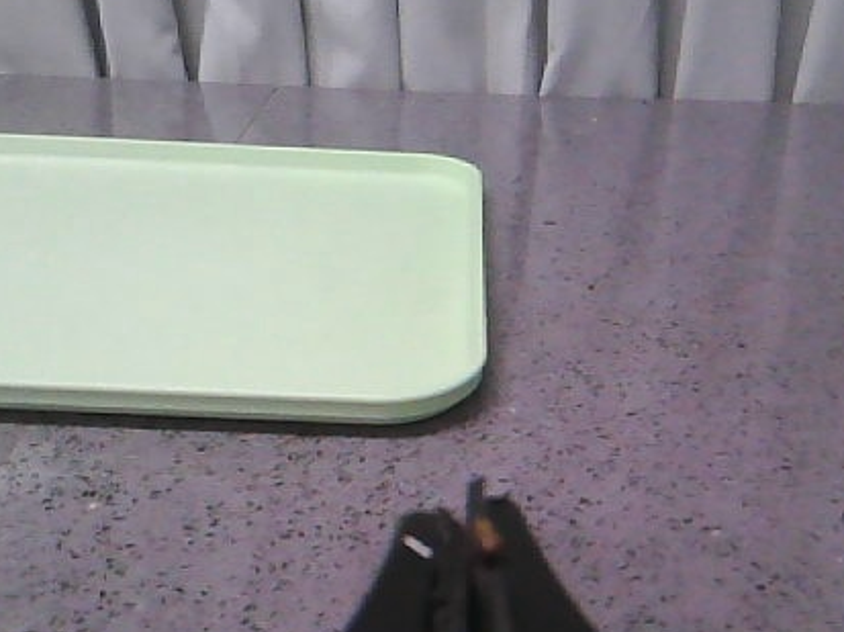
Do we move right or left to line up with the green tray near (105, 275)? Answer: Left
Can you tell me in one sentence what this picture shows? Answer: An empty pale green tray sits on a speckled purplish surface in front of a pleated grey curtain, with the dark tips of a gripper at the bottom edge.
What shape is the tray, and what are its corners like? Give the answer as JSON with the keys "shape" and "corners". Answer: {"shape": "rectangular", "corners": "rounded"}
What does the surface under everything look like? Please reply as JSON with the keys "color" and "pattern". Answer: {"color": "greyish purple", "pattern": "speckled with dark flecks"}
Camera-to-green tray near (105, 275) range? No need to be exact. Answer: 40 cm
